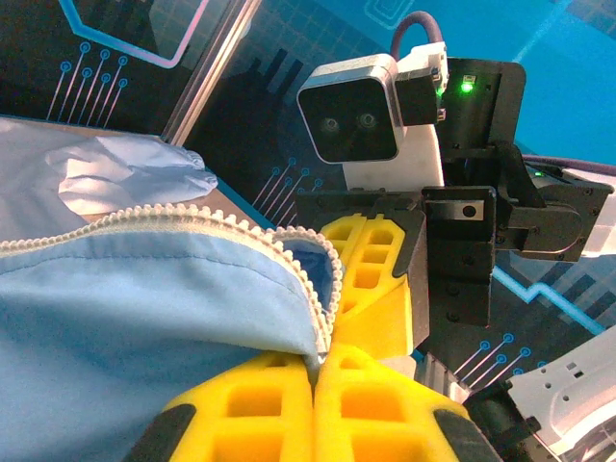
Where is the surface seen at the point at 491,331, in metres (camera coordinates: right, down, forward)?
(0.348, 0.192, 0.705)

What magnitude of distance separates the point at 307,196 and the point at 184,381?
13.2cm

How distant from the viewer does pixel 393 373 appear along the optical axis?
0.247ft

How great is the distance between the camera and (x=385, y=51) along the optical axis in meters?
0.713

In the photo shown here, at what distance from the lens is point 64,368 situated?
8.4cm

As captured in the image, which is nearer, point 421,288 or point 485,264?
point 421,288

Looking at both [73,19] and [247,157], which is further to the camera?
[247,157]

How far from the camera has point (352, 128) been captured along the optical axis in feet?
0.557

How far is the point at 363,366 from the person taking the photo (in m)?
0.078

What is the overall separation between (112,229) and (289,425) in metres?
0.055

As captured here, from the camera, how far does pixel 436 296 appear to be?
0.613ft

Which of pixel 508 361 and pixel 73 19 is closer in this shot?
pixel 73 19

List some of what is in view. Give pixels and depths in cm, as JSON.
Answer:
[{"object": "open zipper", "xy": [192, 219], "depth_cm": 7.9}]

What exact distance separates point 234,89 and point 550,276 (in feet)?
2.437

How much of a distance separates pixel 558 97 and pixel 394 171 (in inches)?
23.76

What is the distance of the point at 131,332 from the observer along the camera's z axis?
80 millimetres

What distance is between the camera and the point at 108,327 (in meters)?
0.080

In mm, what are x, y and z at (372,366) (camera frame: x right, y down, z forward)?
(14, 28, 78)
